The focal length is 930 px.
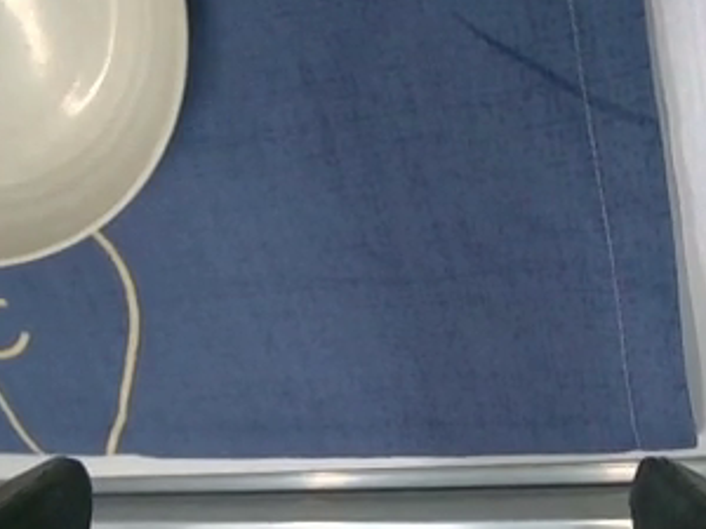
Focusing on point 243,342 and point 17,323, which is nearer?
point 243,342

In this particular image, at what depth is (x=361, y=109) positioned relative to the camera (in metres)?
0.32

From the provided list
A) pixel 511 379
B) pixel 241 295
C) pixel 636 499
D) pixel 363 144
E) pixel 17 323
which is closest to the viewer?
pixel 636 499

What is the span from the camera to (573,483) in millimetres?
366

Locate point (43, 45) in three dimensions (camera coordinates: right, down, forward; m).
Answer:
(-0.113, -0.079, 0.347)

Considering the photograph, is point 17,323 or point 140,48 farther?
point 17,323

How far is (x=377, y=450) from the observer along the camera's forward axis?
0.38 m

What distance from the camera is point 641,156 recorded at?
0.945 feet

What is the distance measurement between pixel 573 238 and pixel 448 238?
4.4 centimetres

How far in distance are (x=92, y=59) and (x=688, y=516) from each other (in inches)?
11.15

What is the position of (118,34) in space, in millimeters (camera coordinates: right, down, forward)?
(-82, -80, 332)

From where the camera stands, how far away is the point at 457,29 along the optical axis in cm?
28.9

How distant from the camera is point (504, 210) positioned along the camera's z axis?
31.3 cm

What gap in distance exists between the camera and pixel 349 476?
0.41 meters

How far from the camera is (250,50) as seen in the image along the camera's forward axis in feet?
1.04

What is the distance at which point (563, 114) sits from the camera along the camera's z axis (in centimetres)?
29.0

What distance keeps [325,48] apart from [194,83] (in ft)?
0.18

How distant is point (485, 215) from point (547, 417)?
8.4 centimetres

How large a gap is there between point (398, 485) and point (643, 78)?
8.08 inches

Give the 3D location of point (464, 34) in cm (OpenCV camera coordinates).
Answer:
(3.4, -7.0, 28.8)

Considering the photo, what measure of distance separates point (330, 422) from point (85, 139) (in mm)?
149

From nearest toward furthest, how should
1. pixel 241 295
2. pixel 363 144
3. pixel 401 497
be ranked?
pixel 363 144
pixel 241 295
pixel 401 497

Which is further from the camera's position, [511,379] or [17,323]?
[17,323]
